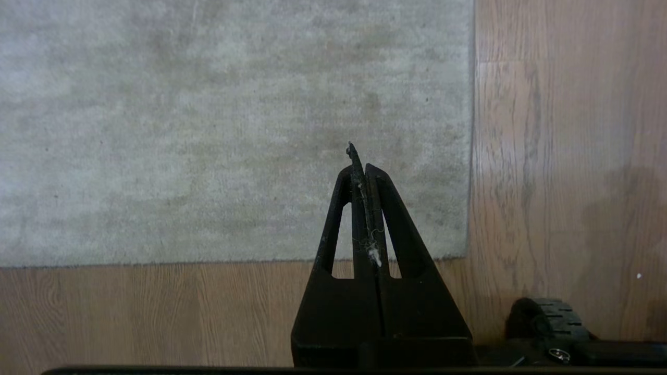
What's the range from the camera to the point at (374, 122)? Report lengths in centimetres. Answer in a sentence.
The point at (374, 122) appears at a camera distance of 57.7 cm.

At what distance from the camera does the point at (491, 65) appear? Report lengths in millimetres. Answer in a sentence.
The point at (491, 65) lies at roughly 572 mm from the camera.

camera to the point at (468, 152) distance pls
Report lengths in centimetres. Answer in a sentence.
From the lens, the point at (468, 152) is about 57.7 cm away.

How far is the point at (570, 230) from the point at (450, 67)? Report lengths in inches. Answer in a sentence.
Going straight from the point at (570, 230) to the point at (450, 67) covers 14.1 in.

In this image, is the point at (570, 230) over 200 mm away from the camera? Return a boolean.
True

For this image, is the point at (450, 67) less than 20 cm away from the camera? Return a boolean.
False

